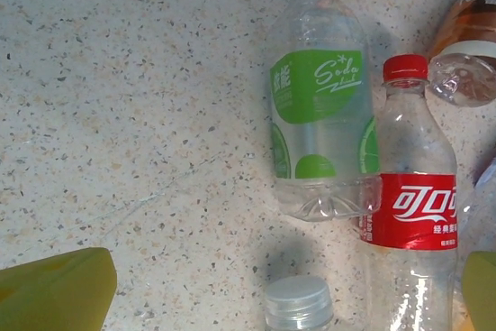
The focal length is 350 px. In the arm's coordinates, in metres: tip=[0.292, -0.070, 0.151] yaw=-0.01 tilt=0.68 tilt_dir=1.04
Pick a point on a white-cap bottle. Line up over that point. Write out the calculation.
White-cap bottle: pixel (299, 307)
Spot straight below the gripper: (206, 215)
Gap right in the picture ≈ 0.045 m
Gap up in the picture ≈ -0.048 m
Picture right, in the arm's axes = (cos(yaw), sin(yaw)) = (cos(-0.01), sin(-0.01)) = (1.000, -0.010)
Picture up, in the arm's axes = (-sin(yaw), cos(yaw)) = (0.010, 1.000)
Move = gap right × picture right + gap up × picture up = 0.045 × (1.000, -0.010) + (-0.048) × (0.010, 1.000) = (0.045, -0.048) m
Target = tip + move = (0.292, -0.070) + (0.045, -0.048) = (0.337, -0.118) m
Length of the move = √(0.045² + (-0.048)²) = 0.066 m
Lined up already (within 0.02 m)? 0.066 ≥ 0.02, so no
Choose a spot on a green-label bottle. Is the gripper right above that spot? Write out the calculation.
Green-label bottle: pixel (319, 122)
Spot straight below the gripper: (206, 215)
Gap right in the picture ≈ 0.051 m
Gap up in the picture ≈ 0.055 m
Picture right, in the arm's axes = (cos(yaw), sin(yaw)) = (cos(-0.01), sin(-0.01)) = (1.000, -0.010)
Picture up, in the arm's axes = (-sin(yaw), cos(yaw)) = (0.010, 1.000)
Move = gap right × picture right + gap up × picture up = 0.051 × (1.000, -0.010) + 0.055 × (0.010, 1.000) = (0.052, 0.054) m
Target = tip + move = (0.292, -0.070) + (0.052, 0.054) = (0.344, -0.016) m
Length of the move = √(0.052² + 0.054²) = 0.075 m
Lined up (within 0.02 m)? 0.075 ≥ 0.02, so no
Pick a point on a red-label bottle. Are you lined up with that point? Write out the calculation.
Red-label bottle: pixel (410, 212)
Spot straight below the gripper: (206, 215)
Gap right in the picture ≈ 0.111 m
Gap up in the picture ≈ 0.003 m
Picture right, in the arm's axes = (cos(yaw), sin(yaw)) = (cos(-0.01), sin(-0.01)) = (1.000, -0.010)
Picture up, in the arm's axes = (-sin(yaw), cos(yaw)) = (0.010, 1.000)
Move = gap right × picture right + gap up × picture up = 0.111 × (1.000, -0.010) + 0.003 × (0.010, 1.000) = (0.111, 0.002) m
Target = tip + move = (0.292, -0.070) + (0.111, 0.002) = (0.403, -0.068) m
Length of the move = √(0.111² + 0.002²) = 0.111 m
Lined up (within 0.02 m)? 0.111 ≥ 0.02, so no
